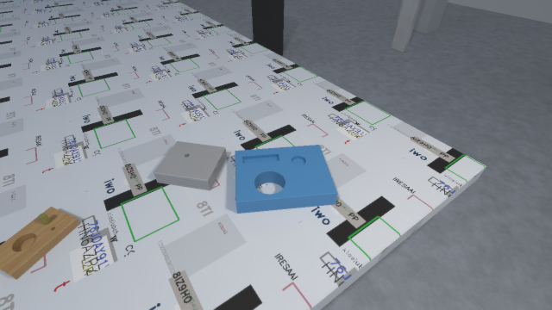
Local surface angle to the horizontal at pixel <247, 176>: 0 degrees
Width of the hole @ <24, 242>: 2.1 centimetres
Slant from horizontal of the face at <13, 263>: 0 degrees
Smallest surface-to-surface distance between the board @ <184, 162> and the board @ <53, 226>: 9.3 centimetres
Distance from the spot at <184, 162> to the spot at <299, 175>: 15.4 centimetres
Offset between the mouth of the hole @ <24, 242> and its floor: 0.8 centimetres
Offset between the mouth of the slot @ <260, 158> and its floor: 0.5 centimetres
